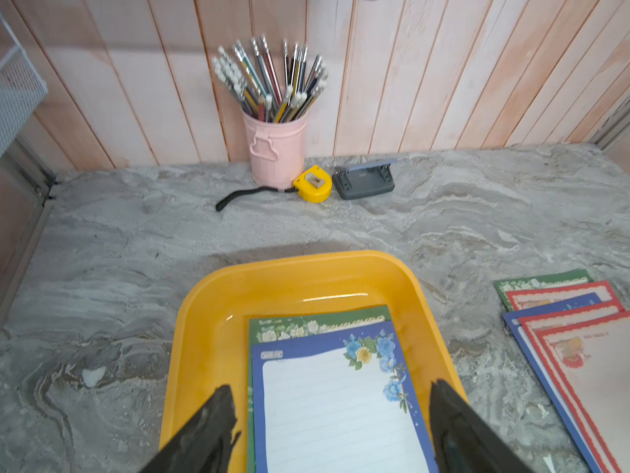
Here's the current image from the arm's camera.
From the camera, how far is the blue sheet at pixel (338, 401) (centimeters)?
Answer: 27.1 centimetres.
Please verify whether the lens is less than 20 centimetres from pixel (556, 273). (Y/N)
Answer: N.
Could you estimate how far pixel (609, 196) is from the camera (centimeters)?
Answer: 49.1 centimetres.
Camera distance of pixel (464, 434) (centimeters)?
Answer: 6.7 centimetres.
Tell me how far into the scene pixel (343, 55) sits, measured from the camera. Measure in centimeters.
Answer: 40.3 centimetres.
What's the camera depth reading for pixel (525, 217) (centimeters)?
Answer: 44.2 centimetres.
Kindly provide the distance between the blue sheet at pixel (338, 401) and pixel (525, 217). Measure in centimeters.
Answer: 43.2 centimetres.
